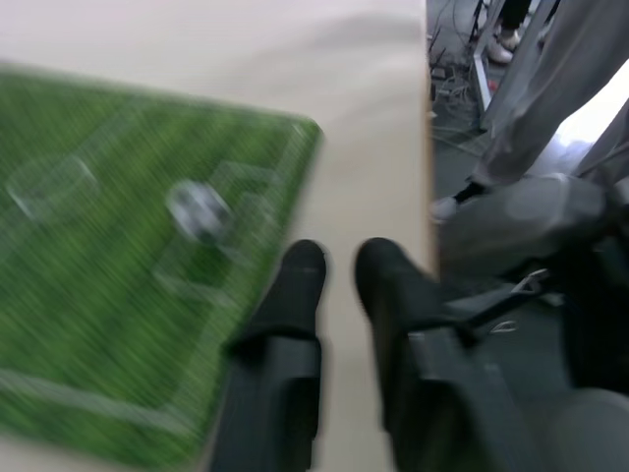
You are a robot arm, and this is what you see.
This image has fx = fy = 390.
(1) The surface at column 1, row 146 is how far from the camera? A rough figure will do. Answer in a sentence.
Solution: I'd say 211 millimetres.
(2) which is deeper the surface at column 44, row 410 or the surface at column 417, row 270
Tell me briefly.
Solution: The surface at column 44, row 410, by depth.
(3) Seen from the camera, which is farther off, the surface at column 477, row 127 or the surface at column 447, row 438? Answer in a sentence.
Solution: The surface at column 477, row 127 is deeper.
